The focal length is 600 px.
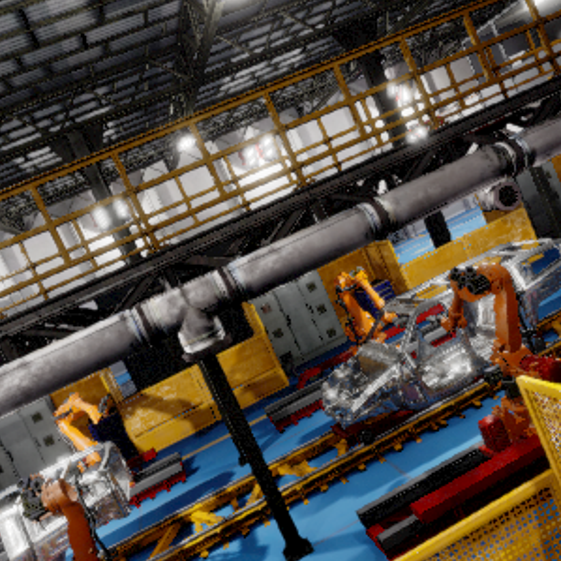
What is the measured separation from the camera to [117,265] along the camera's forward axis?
30046 mm

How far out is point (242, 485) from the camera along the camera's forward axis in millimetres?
9881

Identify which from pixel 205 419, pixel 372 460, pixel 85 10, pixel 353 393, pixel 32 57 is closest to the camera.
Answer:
pixel 372 460

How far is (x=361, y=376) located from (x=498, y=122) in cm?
475

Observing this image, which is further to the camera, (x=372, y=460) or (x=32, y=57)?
(x=32, y=57)

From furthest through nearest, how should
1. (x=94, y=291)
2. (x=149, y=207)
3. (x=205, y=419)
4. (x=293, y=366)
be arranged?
1. (x=149, y=207)
2. (x=293, y=366)
3. (x=205, y=419)
4. (x=94, y=291)

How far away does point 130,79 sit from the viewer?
55.5 ft

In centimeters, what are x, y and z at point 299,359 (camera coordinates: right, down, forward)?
(50, 219, 1664)

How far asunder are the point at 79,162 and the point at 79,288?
1.47 metres

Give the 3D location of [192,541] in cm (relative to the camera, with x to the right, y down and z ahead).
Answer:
(-129, 378, 865)

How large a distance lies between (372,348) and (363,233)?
3597 millimetres

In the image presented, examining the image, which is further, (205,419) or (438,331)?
(205,419)

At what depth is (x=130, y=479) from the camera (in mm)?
9640

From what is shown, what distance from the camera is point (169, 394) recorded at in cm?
1460

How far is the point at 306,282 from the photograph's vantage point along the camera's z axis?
1666 centimetres

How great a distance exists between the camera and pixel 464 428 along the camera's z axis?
894 cm

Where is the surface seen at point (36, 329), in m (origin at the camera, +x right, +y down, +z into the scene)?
(-2.81, 0.56, 6.87)

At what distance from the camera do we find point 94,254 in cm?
704

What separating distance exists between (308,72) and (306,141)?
25.0 meters

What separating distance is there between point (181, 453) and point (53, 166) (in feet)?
43.7

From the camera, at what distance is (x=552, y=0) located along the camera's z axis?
22.2m

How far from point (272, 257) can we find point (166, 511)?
616 cm

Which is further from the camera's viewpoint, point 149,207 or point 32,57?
point 149,207
